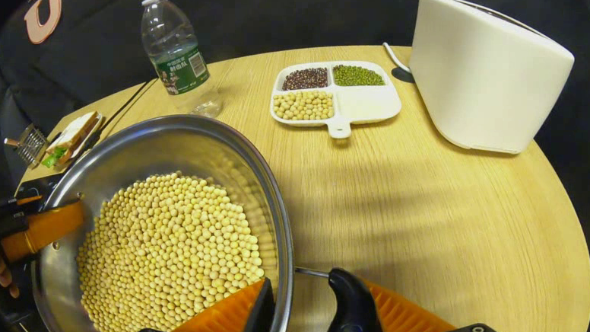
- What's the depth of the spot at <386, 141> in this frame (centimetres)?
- 24.1 centimetres
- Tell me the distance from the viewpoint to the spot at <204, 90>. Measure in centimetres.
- 29.1 centimetres
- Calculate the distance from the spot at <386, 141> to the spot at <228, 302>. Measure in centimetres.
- 21.8 centimetres
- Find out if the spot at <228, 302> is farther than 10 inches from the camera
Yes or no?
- no
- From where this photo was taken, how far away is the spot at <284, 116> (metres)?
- 0.269 metres
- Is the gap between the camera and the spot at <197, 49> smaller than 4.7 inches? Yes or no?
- no
